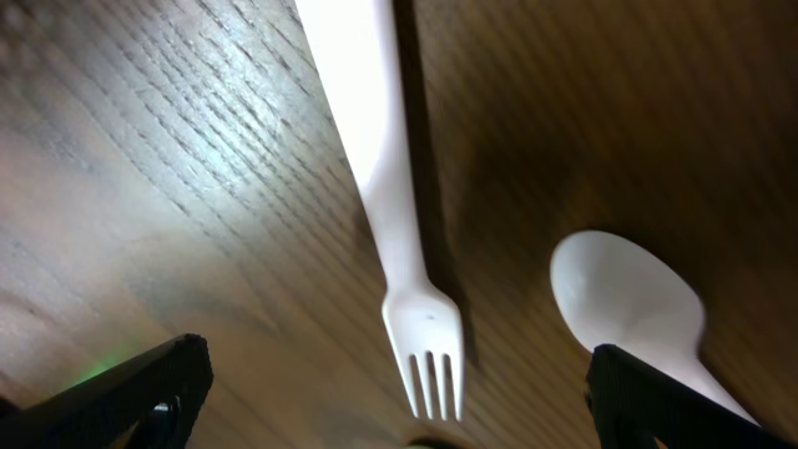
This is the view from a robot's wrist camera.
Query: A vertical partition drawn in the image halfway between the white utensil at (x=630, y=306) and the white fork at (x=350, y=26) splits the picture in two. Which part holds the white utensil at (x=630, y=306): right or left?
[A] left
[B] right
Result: [B] right
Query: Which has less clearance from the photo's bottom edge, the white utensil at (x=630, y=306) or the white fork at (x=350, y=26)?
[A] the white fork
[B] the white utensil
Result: [B] the white utensil
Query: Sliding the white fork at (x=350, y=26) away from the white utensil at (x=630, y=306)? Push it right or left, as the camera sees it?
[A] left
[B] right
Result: [A] left
